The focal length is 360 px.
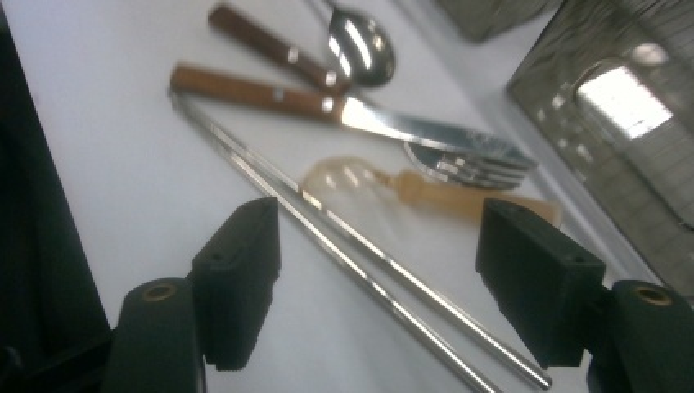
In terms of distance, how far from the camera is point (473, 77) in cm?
21.9

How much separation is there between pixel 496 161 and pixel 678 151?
7.3 cm

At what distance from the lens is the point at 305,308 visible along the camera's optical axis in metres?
0.16

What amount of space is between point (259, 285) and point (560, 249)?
2.56 inches

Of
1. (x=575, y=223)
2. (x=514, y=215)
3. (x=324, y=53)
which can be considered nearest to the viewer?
(x=514, y=215)

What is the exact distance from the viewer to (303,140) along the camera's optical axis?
19.6cm

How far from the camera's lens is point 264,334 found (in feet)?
0.52

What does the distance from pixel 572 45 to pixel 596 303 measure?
14.3 centimetres

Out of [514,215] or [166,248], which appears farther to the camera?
[166,248]

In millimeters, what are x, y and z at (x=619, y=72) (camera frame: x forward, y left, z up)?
(150, -116, 53)

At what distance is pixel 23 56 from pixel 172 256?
0.509 feet

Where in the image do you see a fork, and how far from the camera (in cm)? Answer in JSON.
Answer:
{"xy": [470, 164], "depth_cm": 19.1}

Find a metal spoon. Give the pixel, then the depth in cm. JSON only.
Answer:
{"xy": [362, 48], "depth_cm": 21.0}

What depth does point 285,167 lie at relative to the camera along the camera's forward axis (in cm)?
18.9

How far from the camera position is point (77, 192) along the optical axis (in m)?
0.18

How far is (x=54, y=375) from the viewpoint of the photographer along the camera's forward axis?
0.650ft

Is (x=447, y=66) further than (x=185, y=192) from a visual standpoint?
Yes

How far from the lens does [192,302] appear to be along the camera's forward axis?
63 mm

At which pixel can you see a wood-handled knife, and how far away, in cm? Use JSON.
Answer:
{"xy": [344, 112], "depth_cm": 19.3}

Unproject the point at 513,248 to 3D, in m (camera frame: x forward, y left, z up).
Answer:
(0.084, -0.040, -0.012)
